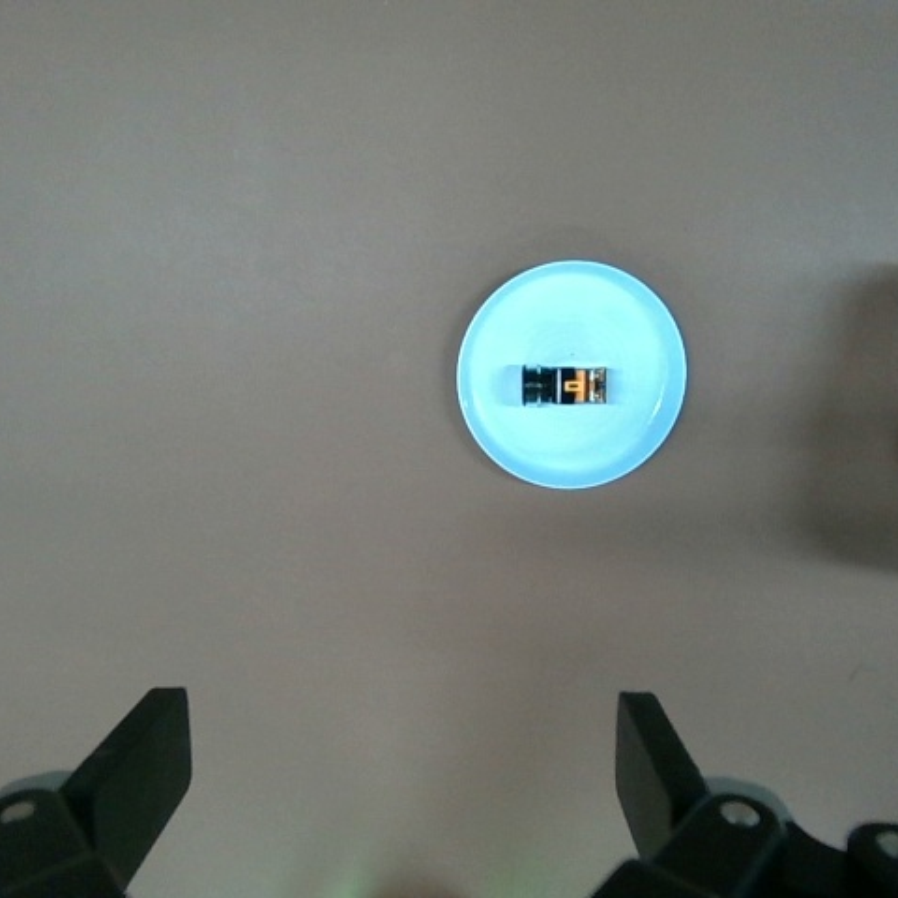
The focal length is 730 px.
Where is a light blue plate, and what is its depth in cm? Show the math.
Location: (565, 313)
Edge pixels: (457, 374), (685, 374)
Span in pixels = 685 - 457 = 228 px
Actual span: about 18.7 cm
Distance from the camera = focal length * actual span / span in pixels = 730 * 18.7 / 228 = 59.9 cm
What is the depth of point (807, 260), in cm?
58.7
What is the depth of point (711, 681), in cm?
65.8
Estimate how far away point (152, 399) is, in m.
0.633
